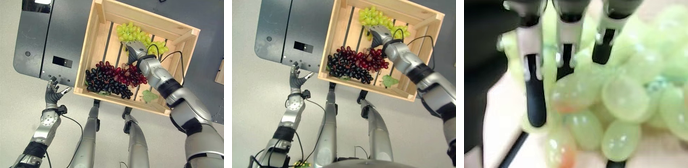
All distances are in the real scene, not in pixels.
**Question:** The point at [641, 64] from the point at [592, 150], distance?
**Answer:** about 59 millimeters

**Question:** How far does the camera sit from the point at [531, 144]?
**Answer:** about 162 millimeters

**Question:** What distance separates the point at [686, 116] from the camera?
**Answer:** about 123 millimeters

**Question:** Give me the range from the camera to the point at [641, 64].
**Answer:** about 135 millimeters

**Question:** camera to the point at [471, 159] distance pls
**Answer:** about 62 millimeters

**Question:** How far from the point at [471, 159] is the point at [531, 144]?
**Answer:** about 103 millimeters

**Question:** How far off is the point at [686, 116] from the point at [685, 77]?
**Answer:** about 20 millimeters

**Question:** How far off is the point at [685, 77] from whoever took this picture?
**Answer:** about 130 millimeters

